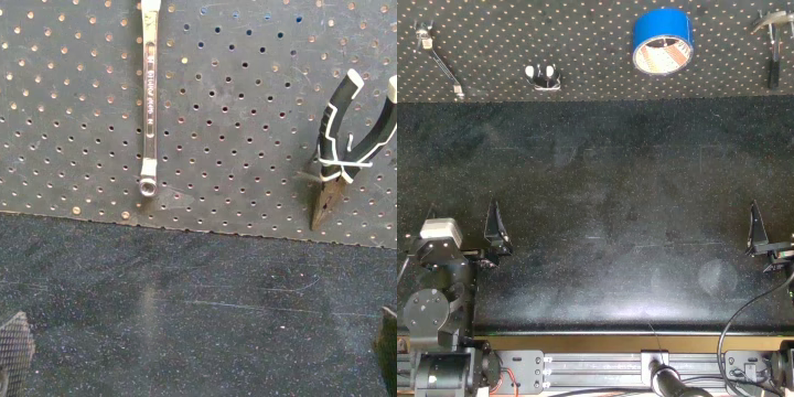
From the jaws, how far left or right is the wrench near (147,99)? Use a full sentence. In the left-right direction, the wrench near (147,99) is displaced from the claw by 2.3 in left.
From the jaws, how far left or right is the pliers near (331,121)? Use a full sentence. In the left-right direction, the pliers near (331,121) are displaced from the claw by 3.7 in right.
how far is the wrench near (147,99) in front of gripper along the direction its pointing
Use a full sentence. The approach depth from the fingertips to the wrench near (147,99) is about 9.8 in.
Along the gripper's pointing direction, would the pliers near (331,121) lie beyond a 3 in advance? Yes
Give the vertical distance between the gripper's pointing direction and the pliers near (331,121) in the hand-mounted camera view. Use a full sentence. The up/down offset of the pliers near (331,121) from the tool axis, in the gripper's frame, is 0.1 in up.
